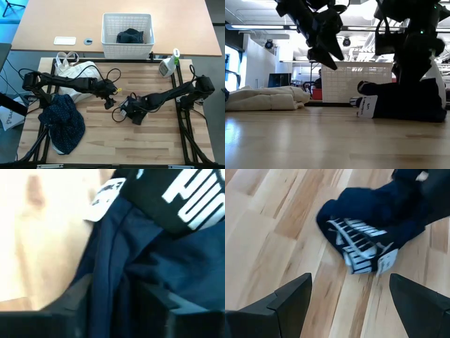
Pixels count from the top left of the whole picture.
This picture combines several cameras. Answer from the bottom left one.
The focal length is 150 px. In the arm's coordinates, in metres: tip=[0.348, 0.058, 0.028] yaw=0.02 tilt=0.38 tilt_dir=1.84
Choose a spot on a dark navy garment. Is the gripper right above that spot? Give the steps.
Dark navy garment: at (172, 272)
Spot straight below the gripper: (113, 280)
Error right in the image ≈ 0.040 m
Error up in the image ≈ 0.006 m
Image right, in the arm's axes = (cos(yaw), sin(yaw)) = (cos(0.02), sin(0.02)) = (1.000, 0.020)
Image up, in the arm's axes = (-sin(yaw), cos(yaw)) = (-0.020, 1.000)
Move = error right · image right + error up · image up = 0.040 · (1.000, 0.020) + 0.006 · (-0.020, 1.000) = (0.040, 0.007) m
New position = tip + move = (0.348, 0.058) + (0.040, 0.007) = (0.388, 0.065) m
Length of the move = √(0.040² + 0.007²) = 0.041 m
Lined up (within 0.02 m)? 0.041 ≥ 0.02, so no
